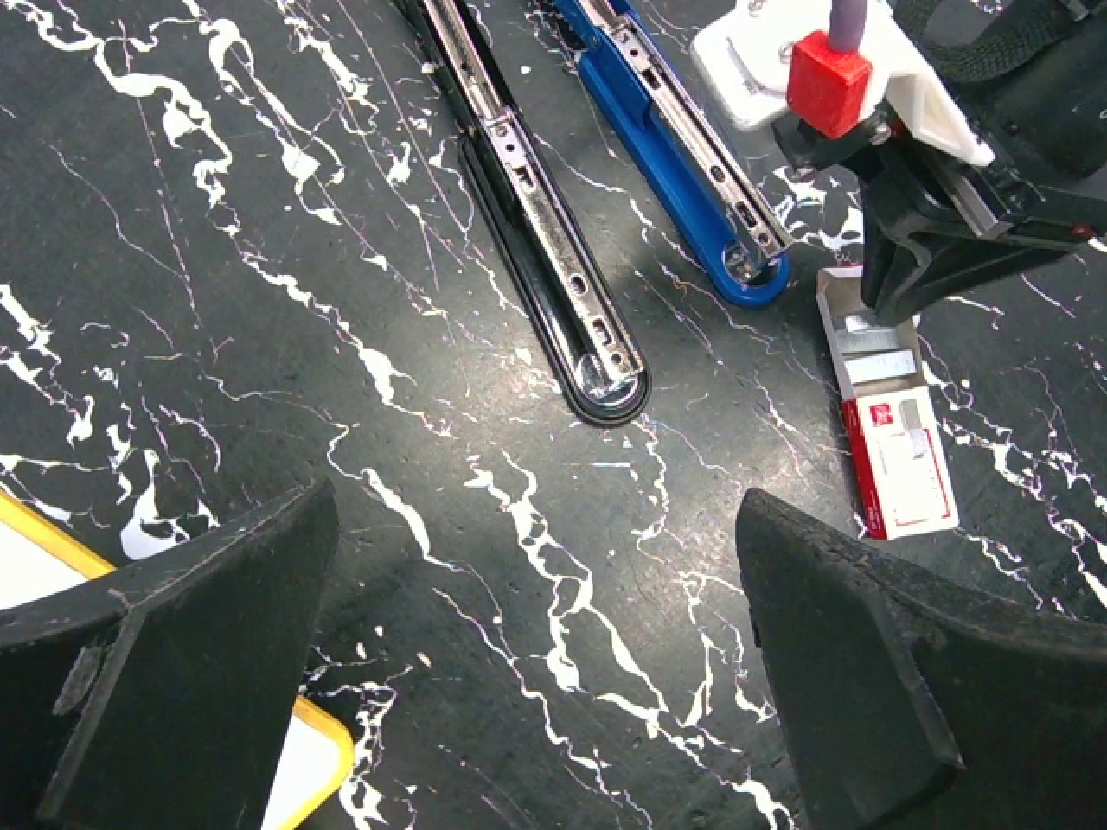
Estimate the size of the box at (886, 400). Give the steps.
True size ~ 12.9 cm
Endpoints: (857, 268), (915, 533)
Size in pixels = sqrt((915 - 857)**2 + (533 - 268)**2) = 271 px
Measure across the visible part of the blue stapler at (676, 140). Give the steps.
True size ~ 3.6 cm
Endpoints: (639, 165), (706, 122)
Size in pixels = sqrt((706 - 639)**2 + (165 - 122)**2) = 80 px
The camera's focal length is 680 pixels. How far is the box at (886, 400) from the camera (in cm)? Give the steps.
Distance from the camera = focal length * true size / size in pixels = 680 * 12.9 / 271 = 32.4 cm
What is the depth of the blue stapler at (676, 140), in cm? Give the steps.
Distance from the camera = focal length * true size / size in pixels = 680 * 3.6 / 80 = 30.6 cm
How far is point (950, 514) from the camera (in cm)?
31.4
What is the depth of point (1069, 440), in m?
0.340
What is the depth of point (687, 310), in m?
0.333
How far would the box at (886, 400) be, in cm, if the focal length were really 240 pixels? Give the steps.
Distance from the camera = focal length * true size / size in pixels = 240 * 12.9 / 271 = 11.4 cm
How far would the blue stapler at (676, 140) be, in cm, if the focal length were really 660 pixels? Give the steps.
Distance from the camera = focal length * true size / size in pixels = 660 * 3.6 / 80 = 29.7 cm
